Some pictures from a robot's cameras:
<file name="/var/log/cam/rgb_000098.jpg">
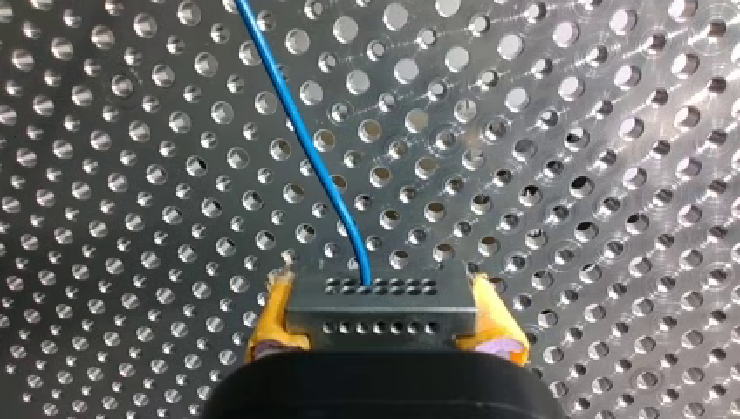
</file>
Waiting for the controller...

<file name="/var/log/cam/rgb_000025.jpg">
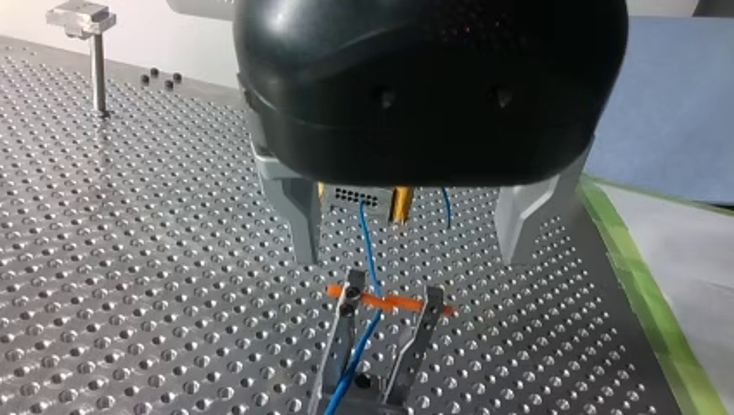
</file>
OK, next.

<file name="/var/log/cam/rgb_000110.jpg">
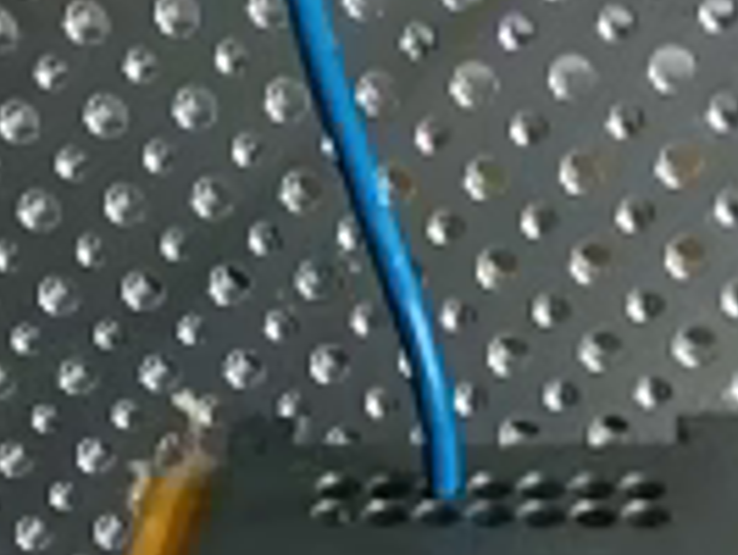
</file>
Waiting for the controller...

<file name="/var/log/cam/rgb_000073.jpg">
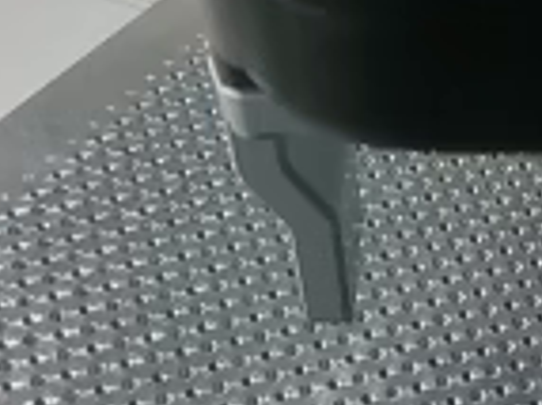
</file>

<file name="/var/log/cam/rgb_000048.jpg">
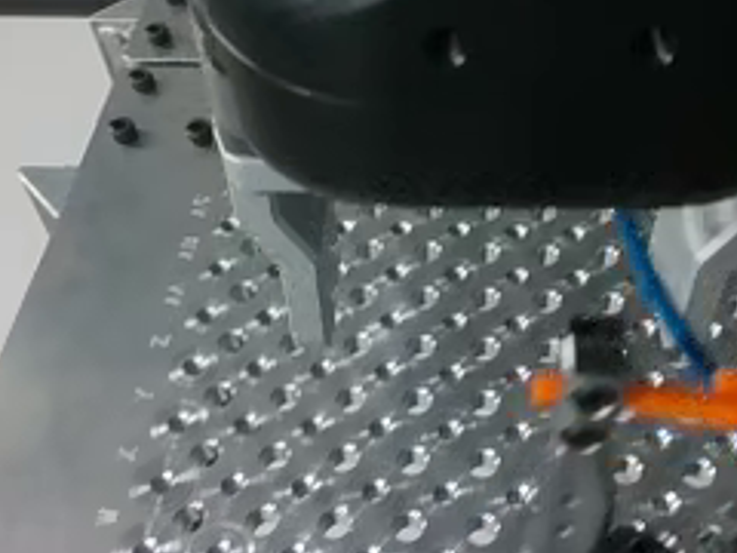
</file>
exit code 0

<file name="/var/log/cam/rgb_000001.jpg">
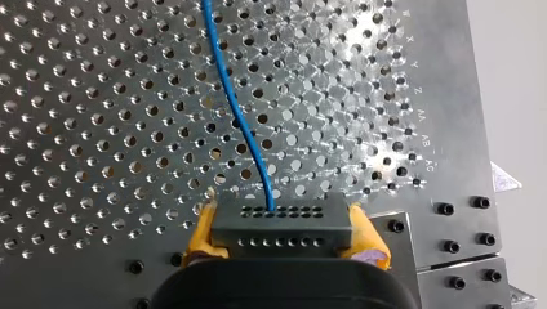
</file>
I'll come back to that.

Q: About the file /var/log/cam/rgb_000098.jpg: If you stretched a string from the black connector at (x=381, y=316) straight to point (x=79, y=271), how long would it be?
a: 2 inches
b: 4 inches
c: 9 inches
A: c
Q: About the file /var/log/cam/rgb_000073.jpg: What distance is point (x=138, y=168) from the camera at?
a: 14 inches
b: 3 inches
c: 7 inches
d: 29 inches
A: d
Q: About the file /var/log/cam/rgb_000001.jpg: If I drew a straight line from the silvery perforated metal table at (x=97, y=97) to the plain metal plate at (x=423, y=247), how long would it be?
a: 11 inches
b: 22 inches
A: a
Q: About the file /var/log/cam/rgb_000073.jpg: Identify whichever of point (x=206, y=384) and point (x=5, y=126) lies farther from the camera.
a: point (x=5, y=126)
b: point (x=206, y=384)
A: a
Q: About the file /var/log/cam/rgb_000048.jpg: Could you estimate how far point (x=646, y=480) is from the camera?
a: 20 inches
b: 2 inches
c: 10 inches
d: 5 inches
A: c
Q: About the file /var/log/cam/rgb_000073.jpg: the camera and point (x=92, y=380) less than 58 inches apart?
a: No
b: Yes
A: b
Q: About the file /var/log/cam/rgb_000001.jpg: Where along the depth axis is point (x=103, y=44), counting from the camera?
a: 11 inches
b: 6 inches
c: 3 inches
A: a
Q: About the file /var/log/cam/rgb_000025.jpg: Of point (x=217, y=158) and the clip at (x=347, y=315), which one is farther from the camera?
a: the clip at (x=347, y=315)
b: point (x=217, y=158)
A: b
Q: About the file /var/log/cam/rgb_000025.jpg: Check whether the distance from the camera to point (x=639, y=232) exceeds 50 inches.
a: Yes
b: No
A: b
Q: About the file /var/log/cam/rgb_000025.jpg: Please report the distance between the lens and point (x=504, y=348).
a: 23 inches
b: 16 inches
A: b
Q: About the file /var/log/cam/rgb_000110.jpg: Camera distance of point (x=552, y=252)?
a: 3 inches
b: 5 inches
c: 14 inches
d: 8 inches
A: c
